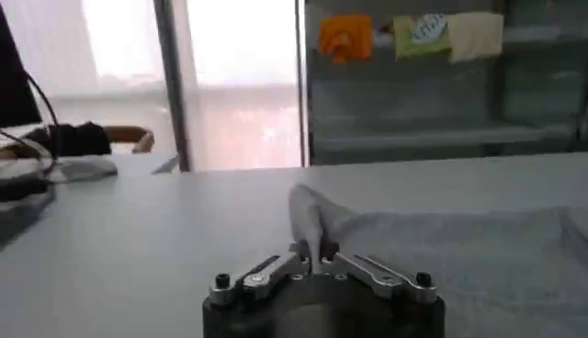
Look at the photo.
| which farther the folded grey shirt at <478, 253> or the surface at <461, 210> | the surface at <461, 210> |
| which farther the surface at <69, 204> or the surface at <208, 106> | the surface at <208, 106> |
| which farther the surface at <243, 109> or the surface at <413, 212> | the surface at <243, 109> |
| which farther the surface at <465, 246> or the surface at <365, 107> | the surface at <365, 107> |
